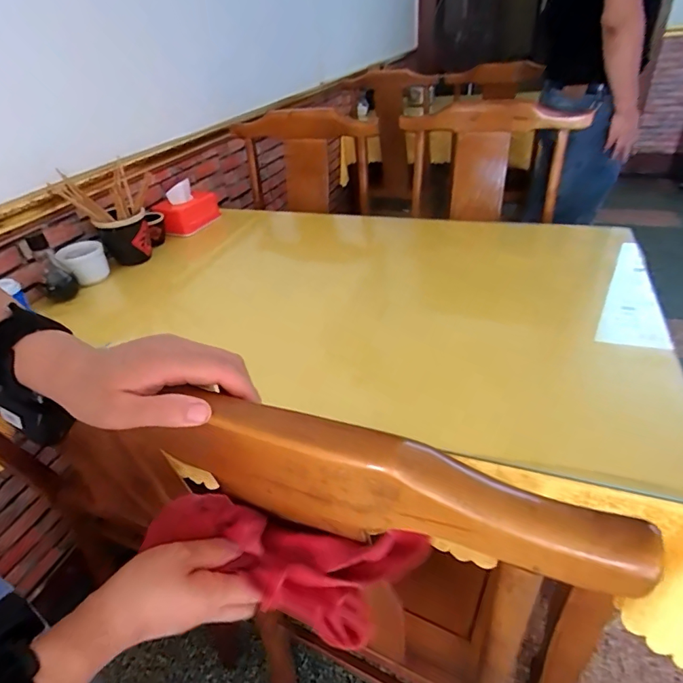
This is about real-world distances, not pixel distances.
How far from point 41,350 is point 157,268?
32.81 inches

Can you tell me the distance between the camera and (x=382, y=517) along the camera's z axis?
10.87 inches

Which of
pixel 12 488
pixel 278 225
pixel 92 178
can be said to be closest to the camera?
pixel 12 488

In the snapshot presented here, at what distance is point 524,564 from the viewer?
25.2cm

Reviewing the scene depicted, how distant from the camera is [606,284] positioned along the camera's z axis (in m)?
1.076

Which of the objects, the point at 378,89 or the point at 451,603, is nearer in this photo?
the point at 451,603

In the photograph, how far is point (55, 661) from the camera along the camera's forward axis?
263 mm

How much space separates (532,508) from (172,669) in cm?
107.0

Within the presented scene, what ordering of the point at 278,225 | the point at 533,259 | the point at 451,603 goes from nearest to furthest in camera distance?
the point at 451,603 → the point at 533,259 → the point at 278,225

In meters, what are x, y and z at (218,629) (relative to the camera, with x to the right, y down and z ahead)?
(-0.284, 0.668, 1.020)

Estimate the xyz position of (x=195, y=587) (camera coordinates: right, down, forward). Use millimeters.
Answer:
(-107, 182, 325)

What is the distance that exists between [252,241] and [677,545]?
1.303 metres

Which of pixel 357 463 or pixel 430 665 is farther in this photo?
pixel 430 665

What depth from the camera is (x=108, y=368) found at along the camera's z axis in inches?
11.50

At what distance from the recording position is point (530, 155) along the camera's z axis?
201.4 centimetres

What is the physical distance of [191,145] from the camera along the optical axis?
123.7 cm

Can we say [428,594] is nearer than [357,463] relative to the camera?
No

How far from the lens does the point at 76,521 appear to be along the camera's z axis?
990mm

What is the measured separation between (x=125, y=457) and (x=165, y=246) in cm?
61.1

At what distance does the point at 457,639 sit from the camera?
0.662m

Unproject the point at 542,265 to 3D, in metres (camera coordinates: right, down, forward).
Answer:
(0.526, -0.199, 1.154)

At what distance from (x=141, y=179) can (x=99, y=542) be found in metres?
0.846

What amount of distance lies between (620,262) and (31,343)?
44.60 inches
